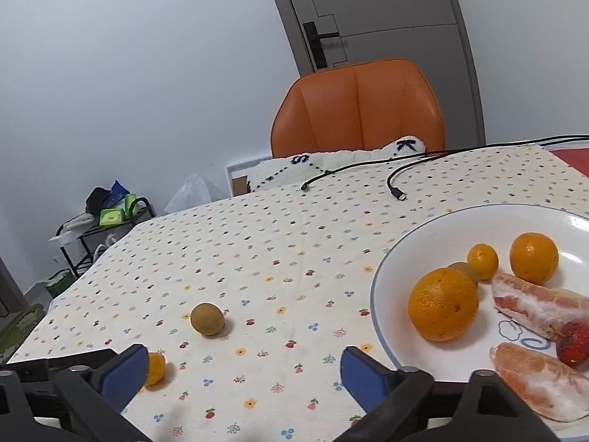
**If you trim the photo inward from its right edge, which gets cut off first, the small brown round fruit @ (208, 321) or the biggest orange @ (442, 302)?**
The biggest orange.

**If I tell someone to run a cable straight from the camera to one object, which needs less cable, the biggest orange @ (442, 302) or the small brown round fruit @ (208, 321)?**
The biggest orange.

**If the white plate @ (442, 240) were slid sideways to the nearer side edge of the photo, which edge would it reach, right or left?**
Right.

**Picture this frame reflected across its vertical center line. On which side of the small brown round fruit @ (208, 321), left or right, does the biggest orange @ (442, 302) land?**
Left.

